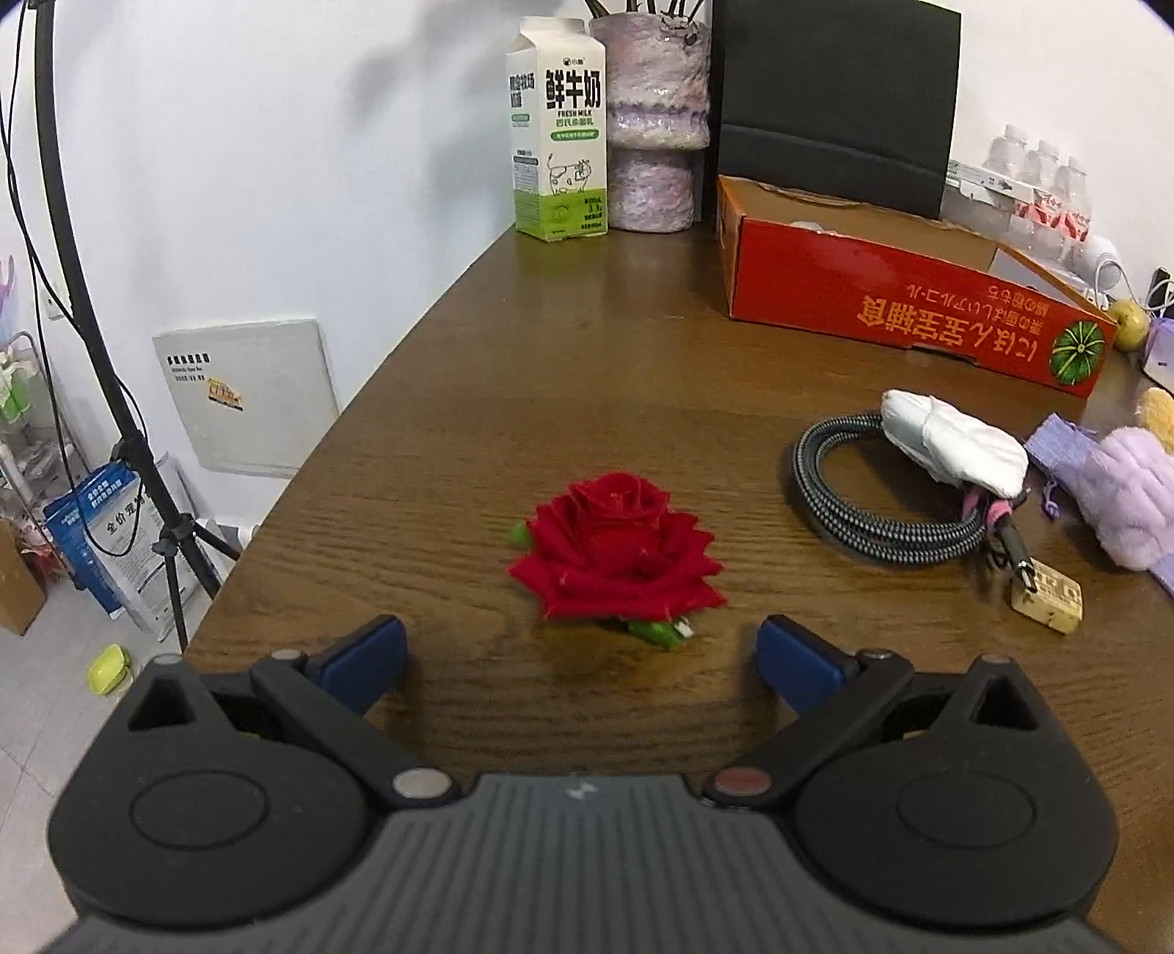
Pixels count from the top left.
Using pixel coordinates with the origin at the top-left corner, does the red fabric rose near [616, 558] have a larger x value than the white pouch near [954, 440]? No
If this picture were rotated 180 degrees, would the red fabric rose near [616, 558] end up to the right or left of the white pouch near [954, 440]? Right
